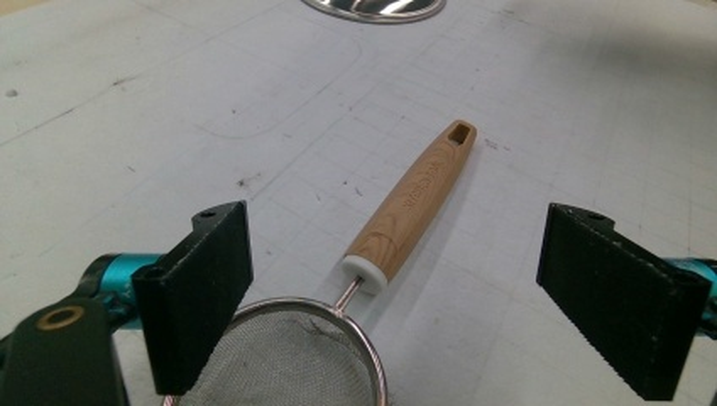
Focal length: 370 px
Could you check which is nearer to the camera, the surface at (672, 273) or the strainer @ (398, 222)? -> The surface at (672, 273)
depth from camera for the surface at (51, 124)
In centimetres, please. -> 19.9 centimetres
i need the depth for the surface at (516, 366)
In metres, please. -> 0.141 metres
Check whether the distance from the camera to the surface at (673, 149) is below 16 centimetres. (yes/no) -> No
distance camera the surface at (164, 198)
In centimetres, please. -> 17.5 centimetres
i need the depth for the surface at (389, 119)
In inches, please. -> 9.1 inches
